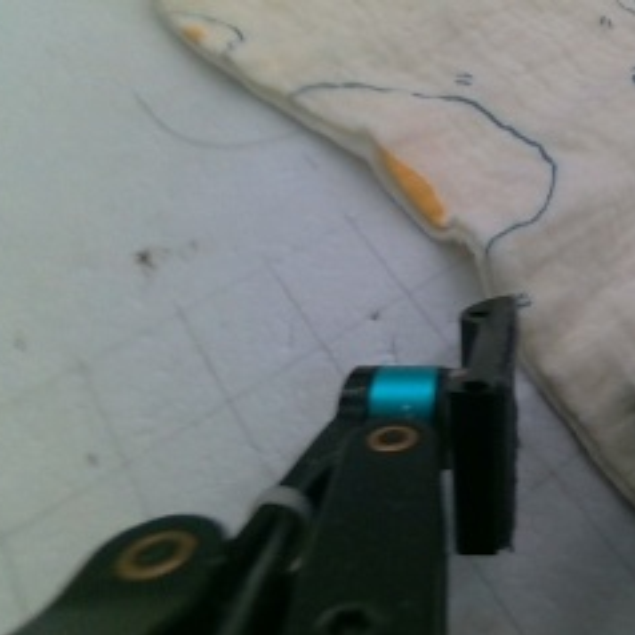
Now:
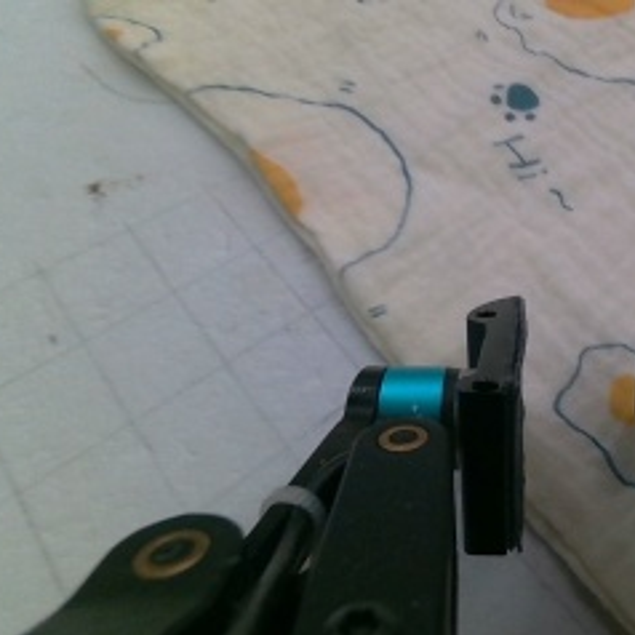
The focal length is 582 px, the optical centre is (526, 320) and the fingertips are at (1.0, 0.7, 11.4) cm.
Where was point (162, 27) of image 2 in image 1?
[242, 26]
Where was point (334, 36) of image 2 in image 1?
[438, 19]
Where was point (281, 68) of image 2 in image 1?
[383, 58]
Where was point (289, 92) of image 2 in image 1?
[400, 86]
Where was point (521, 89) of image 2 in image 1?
out of view
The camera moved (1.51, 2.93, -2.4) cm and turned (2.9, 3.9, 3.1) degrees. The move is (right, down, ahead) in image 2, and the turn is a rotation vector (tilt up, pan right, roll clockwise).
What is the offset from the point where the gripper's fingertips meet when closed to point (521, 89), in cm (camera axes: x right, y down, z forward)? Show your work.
Same point in image 1: out of view, so can't triangulate
Depth ≈ 17.7 cm
Right of the camera = (x - centre x) · depth / focal length = (521 - 526) · 17.7 / 582 = -0.2 cm
Down from the camera = (y - centre y) · depth / focal length = (89 - 320) · 17.7 / 582 = -7.0 cm
Offset = (right, down, depth) - fingertips = (-0.2, -7.0, 17.7) - (1.0, 0.7, 11.4) = (-1.2, -7.7, 6.3) cm
Is that point where the fingertips would close? no
